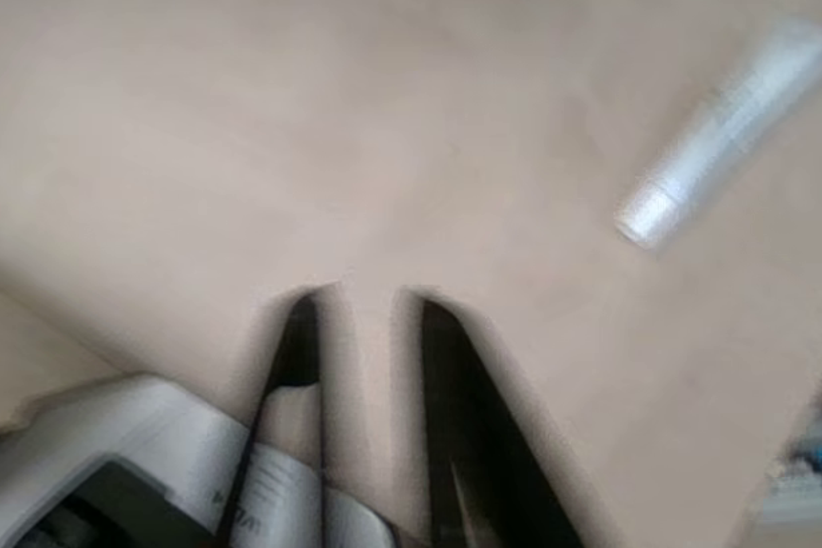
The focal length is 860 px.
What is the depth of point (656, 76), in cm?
23.6
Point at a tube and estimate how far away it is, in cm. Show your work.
Pixel: (727, 130)
Edges: (634, 240), (821, 26)
Size in the image = √((821 - 634)² + (240 - 26)²) = 284 px
Actual size ≈ 7.6 cm
Depth = focal length · actual size / size in the image = 860 · 7.6 / 284 = 23.0 cm
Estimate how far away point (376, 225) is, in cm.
25.0
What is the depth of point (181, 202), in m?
0.27
